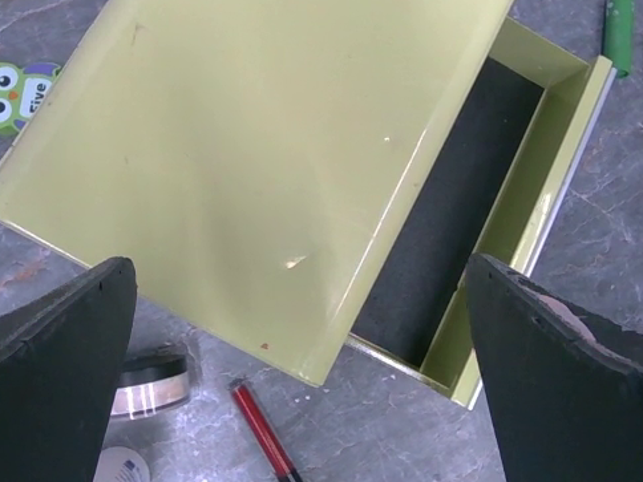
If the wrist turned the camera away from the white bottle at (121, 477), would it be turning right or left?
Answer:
Right.
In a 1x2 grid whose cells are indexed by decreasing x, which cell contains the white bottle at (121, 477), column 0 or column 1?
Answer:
Column 1.
